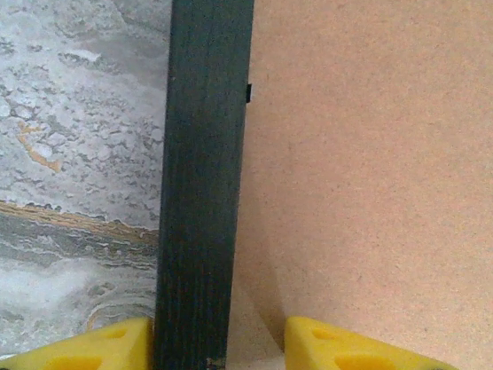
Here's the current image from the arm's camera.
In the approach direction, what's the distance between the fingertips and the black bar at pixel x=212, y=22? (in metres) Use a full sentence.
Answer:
The approach depth from the fingertips to the black bar at pixel x=212, y=22 is about 0.018 m.
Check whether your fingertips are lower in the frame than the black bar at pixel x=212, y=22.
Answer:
Yes.
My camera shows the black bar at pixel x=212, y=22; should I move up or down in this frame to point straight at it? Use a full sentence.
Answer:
To be aimed dead at the black bar at pixel x=212, y=22, I should move in my camera view up.
